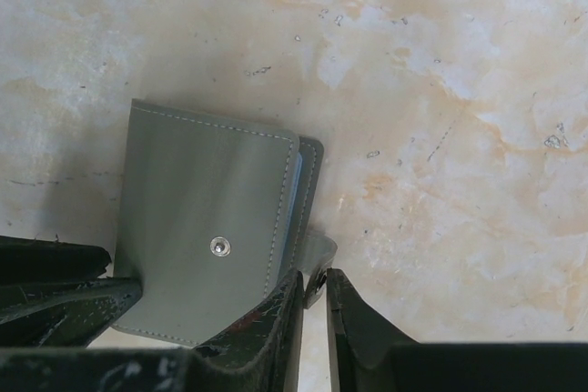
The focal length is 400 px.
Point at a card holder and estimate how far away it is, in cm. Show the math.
Position in the image: (219, 184)
Opposite edges: (119, 215), (302, 248)
Apparent size = √((302 − 119)² + (248 − 215)²) = 186 px
Real size ≈ 8.0 cm
Distance from the camera = focal length × real size / apparent size = 400 × 8.0 / 186 = 17.2 cm
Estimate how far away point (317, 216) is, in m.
0.186
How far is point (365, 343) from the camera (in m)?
0.079
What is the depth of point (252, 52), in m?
0.167
